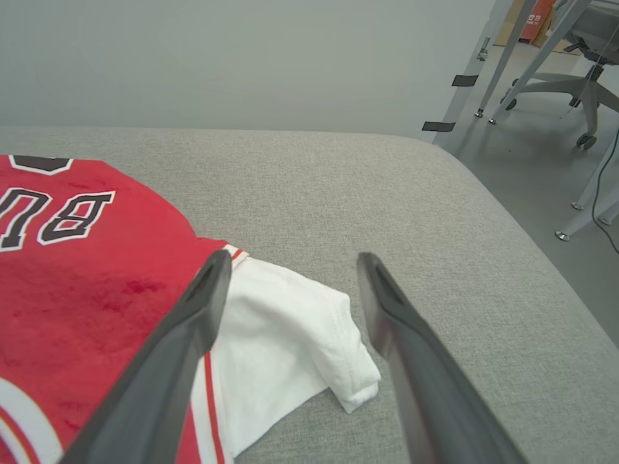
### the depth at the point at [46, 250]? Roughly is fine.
Approximately 17 cm.

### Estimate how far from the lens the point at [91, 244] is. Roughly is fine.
Approximately 18 cm.

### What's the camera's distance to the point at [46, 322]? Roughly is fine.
Approximately 16 cm.

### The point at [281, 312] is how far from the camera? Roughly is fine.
Approximately 18 cm.

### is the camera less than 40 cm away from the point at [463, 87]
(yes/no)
No.

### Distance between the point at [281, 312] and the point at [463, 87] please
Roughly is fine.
Approximately 61 cm.

